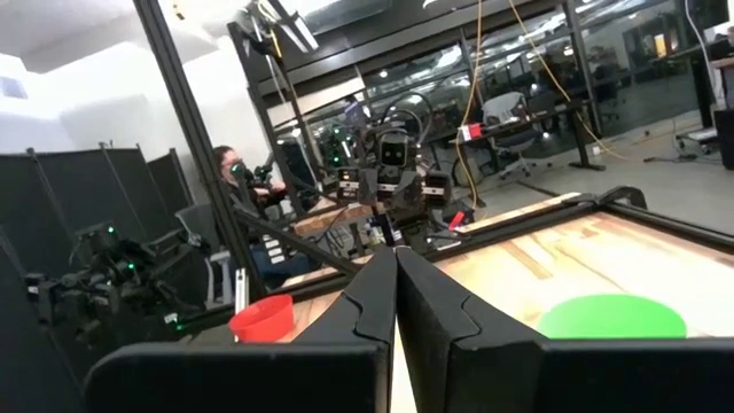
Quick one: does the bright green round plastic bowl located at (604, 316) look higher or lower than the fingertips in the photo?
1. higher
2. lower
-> 2.
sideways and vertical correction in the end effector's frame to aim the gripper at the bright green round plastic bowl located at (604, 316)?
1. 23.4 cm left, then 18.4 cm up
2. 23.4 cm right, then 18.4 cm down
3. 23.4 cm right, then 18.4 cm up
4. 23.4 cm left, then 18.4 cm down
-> 2.
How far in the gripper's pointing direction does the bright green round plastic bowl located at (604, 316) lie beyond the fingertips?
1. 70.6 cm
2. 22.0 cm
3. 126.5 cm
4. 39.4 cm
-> 2.
